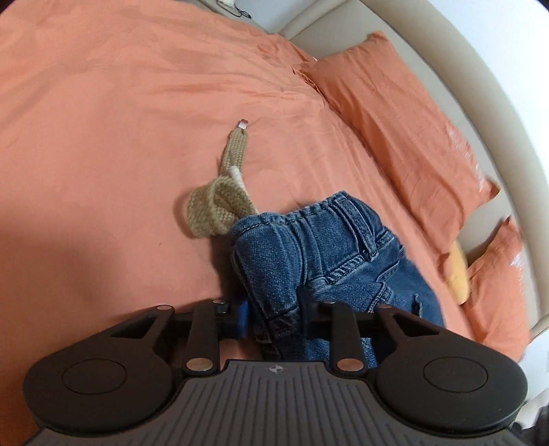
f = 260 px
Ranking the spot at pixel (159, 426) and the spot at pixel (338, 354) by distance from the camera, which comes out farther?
spot at pixel (338, 354)
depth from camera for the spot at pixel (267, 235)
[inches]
5.1
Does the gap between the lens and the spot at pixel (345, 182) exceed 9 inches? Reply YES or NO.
YES.
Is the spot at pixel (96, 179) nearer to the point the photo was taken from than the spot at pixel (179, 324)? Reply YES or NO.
NO.
